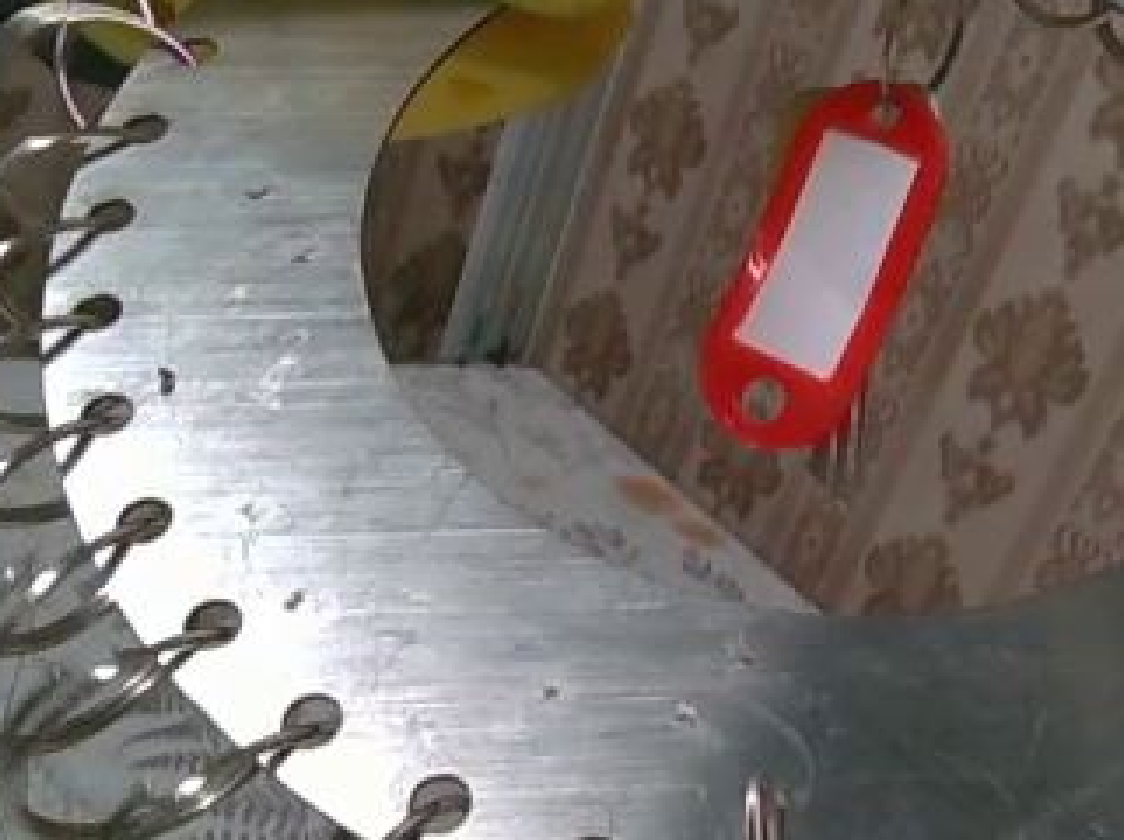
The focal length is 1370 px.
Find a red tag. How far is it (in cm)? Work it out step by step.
Location: (835, 250)
Edge pixels: (750, 443), (903, 87)
Size in the image = √((903 - 750)² + (443 - 87)²) = 387 px
Real size ≈ 4.9 cm
Distance = focal length × real size / size in the image = 1370 × 4.9 / 387 = 17.3 cm
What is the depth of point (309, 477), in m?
0.107
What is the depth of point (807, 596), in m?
0.756
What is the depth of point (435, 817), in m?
0.095
